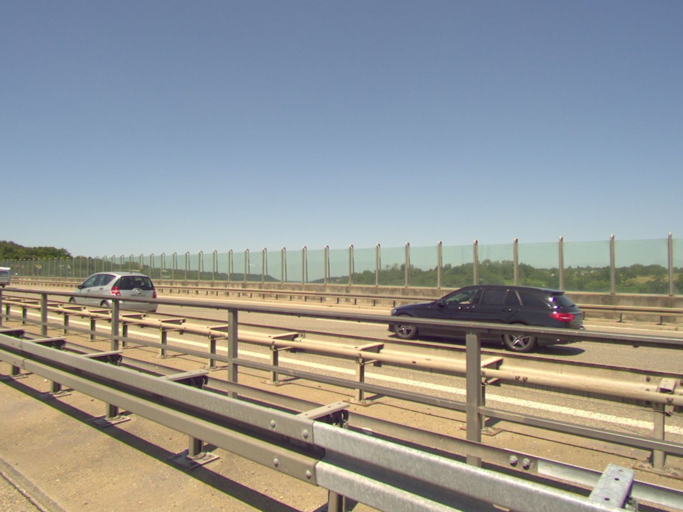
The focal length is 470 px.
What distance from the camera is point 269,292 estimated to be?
31687 mm

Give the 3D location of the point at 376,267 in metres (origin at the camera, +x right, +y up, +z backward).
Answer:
(2.05, -0.66, -27.88)

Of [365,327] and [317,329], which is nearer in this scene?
[317,329]

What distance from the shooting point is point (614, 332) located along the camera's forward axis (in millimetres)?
9447

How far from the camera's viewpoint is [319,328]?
14855 mm

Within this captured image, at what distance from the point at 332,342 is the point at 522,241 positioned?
1498 centimetres

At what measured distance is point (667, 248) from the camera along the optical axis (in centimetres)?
1971

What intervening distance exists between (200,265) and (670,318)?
114 feet

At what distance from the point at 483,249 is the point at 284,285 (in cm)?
1415

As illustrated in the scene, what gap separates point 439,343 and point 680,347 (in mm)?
4696

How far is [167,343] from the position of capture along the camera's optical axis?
997 centimetres

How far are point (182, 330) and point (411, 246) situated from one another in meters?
20.8

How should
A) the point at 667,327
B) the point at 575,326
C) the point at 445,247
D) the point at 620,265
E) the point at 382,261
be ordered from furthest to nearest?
the point at 382,261 > the point at 445,247 > the point at 620,265 > the point at 575,326 > the point at 667,327

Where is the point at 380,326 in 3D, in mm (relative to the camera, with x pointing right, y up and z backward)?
(1278, -2325, -15876)

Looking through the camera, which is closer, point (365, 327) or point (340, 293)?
point (365, 327)

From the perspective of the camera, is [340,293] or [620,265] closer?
[620,265]

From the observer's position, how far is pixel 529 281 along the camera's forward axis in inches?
903

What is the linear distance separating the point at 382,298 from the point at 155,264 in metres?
26.9

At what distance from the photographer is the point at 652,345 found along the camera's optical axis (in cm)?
896

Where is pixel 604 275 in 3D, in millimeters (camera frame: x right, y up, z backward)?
(11302, -833, -21058)

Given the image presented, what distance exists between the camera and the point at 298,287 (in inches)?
1252

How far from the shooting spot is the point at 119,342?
9293 mm

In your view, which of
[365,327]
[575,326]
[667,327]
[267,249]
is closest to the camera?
[667,327]
